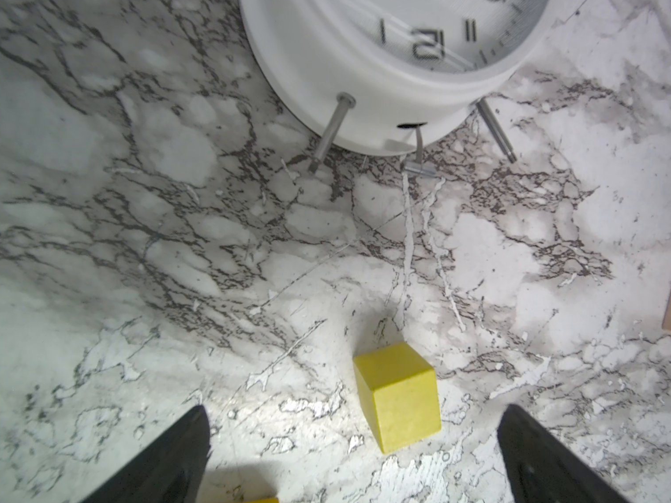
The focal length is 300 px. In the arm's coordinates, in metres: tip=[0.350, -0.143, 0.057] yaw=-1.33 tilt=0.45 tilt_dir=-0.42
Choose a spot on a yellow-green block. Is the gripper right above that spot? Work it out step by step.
Yellow-green block: at (394, 375)
Going straight down, the gripper lands at: (318, 353)
Offset right in the image ~ 0.028 m
Offset up in the image ~ -0.002 m
Image right, in the arm's axes = (cos(yaw), sin(yaw)) = (cos(-1.33), sin(-1.33)) = (0.238, -0.971)
Image up, in the arm's axes = (-sin(yaw), cos(yaw)) = (0.971, 0.238)
Move = offset right * image right + offset up * image up = 0.028 * (0.238, -0.971) + (-0.002) * (0.971, 0.238) = (0.005, -0.028) m
Target = tip + move = (0.350, -0.143) + (0.005, -0.028) = (0.355, -0.171) m
Length of the move = sqrt(0.005**2 + (-0.028)**2) = 0.028 m
Lined up (within 0.02 m)? 0.028 >= 0.02, so no
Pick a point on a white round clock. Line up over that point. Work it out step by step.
White round clock: at (412, 48)
Going straight down, the gripper lands at: (318, 353)
Offset right in the image ~ 0.024 m
Offset up in the image ~ 0.113 m
Image right, in the arm's axes = (cos(yaw), sin(yaw)) = (cos(-1.33), sin(-1.33)) = (0.238, -0.971)
Image up, in the arm's axes = (-sin(yaw), cos(yaw)) = (0.971, 0.238)
Move = offset right * image right + offset up * image up = 0.024 * (0.238, -0.971) + 0.113 * (0.971, 0.238) = (0.115, 0.004) m
Target = tip + move = (0.350, -0.143) + (0.115, 0.004) = (0.465, -0.139) m
Length of the move = sqrt(0.115**2 + 0.004**2) = 0.115 m
Lined up already (within 0.02 m)? 0.115 >= 0.02, so no
